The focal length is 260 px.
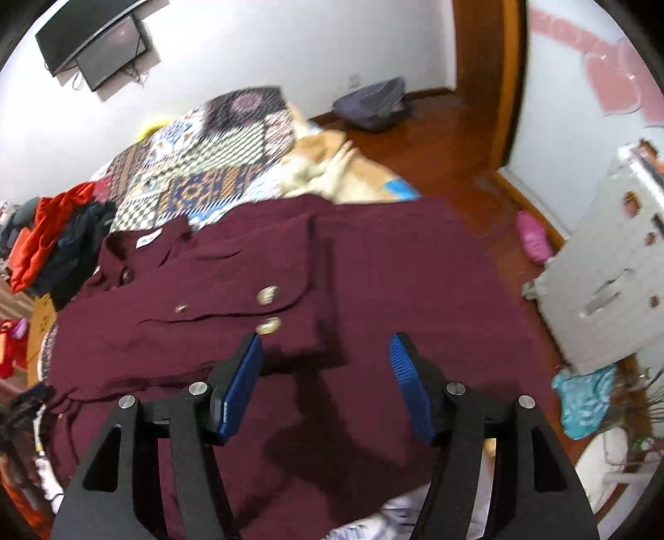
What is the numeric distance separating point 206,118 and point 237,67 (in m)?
0.837

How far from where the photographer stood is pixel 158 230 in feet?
1.210

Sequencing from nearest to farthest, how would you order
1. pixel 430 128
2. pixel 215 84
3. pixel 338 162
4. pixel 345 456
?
pixel 345 456 → pixel 338 162 → pixel 215 84 → pixel 430 128

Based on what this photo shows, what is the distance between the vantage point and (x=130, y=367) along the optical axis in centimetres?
17.6

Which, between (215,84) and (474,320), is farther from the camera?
(215,84)

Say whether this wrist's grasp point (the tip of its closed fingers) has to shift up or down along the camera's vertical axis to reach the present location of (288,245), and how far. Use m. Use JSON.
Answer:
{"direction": "up", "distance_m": 0.059}

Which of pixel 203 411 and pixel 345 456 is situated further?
pixel 345 456

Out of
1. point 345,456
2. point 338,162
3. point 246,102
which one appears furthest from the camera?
point 246,102

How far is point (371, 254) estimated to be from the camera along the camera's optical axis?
212 mm

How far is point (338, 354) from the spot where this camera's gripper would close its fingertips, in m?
0.039

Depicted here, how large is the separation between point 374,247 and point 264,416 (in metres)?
0.158

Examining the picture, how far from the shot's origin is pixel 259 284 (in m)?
0.180

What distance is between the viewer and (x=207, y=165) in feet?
1.612

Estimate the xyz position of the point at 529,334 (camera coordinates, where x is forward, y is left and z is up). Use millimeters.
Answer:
(154, -166, -47)

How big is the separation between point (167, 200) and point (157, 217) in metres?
0.038

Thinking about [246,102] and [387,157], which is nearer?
[246,102]

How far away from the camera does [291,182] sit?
0.299 m

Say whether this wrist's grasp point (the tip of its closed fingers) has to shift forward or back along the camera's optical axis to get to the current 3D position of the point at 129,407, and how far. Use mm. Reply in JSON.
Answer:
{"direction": "back", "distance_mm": 73}

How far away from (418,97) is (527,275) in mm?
1558

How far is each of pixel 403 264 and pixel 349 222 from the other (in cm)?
6.6

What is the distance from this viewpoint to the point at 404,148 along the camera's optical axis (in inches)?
47.07

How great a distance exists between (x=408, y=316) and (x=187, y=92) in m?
1.571

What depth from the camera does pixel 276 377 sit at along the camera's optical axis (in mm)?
156

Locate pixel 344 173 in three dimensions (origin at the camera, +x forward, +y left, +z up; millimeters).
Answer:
(326, -27, 139)

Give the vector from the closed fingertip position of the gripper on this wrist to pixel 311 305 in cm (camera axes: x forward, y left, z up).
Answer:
(3.6, 0.9, 1.8)

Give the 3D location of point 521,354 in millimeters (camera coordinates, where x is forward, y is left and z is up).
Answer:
(147, -151, -60)

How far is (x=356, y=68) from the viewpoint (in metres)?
1.234
